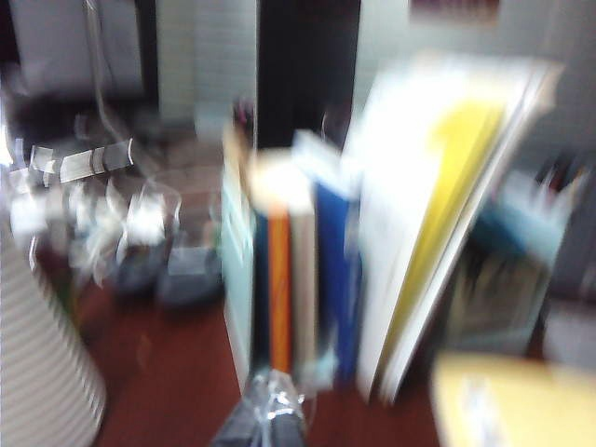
Could you estimate how far pixel (468, 119) is from the camera in cm?
36.4 cm.
Could you estimate how far pixel (479, 380) is from the camera in cm?
43.2 cm.
Could you estimate how far pixel (238, 356) is from the camera in cm?
47.4 cm.
Could you estimate how far pixel (453, 356) is from the camera in cm?
46.7 cm.
Could you estimate how far pixel (107, 341) is from the camera in cm?
48.7 cm.
Could you estimate how far pixel (304, 78) is from the camera in cm?
78.4 cm.
What's the straight distance from pixel (506, 202) over to pixel (453, 356) in cm?
17.7 cm.
